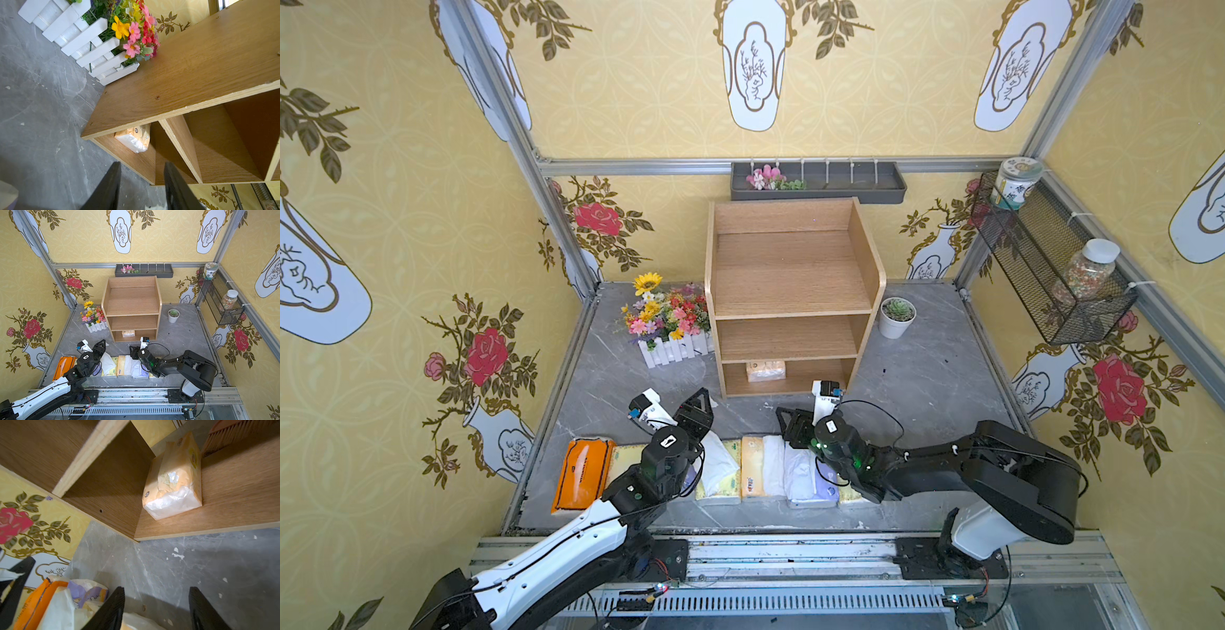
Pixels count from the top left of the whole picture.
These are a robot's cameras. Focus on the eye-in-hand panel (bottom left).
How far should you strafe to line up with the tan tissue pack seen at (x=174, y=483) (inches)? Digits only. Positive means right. +1.0
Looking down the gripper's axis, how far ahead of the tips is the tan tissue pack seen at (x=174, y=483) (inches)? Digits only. 4.2
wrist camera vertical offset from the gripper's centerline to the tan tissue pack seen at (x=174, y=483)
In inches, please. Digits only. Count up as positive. +2.5
